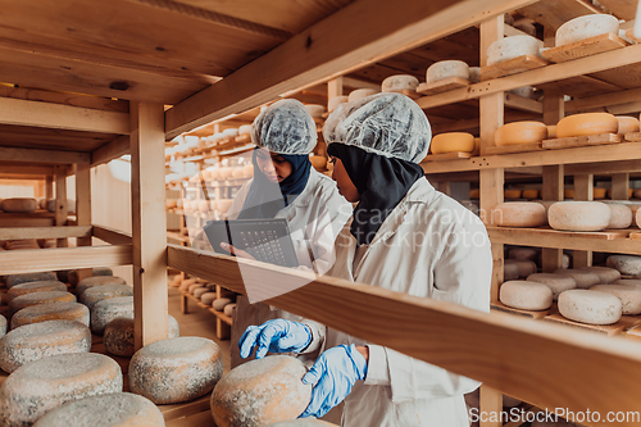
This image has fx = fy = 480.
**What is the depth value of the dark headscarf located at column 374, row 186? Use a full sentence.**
The dark headscarf located at column 374, row 186 appears at a camera distance of 118.3 centimetres.

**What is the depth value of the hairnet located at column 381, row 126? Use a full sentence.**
The hairnet located at column 381, row 126 appears at a camera distance of 122.2 centimetres.

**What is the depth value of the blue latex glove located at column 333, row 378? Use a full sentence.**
The blue latex glove located at column 333, row 378 appears at a camera distance of 91.6 centimetres.

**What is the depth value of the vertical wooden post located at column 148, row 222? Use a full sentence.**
The vertical wooden post located at column 148, row 222 appears at a camera distance of 100.5 centimetres.

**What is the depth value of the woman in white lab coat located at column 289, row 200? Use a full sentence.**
The woman in white lab coat located at column 289, row 200 appears at a camera distance of 168.1 centimetres.

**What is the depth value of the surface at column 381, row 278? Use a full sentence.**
The surface at column 381, row 278 appears at a camera distance of 111.6 centimetres.

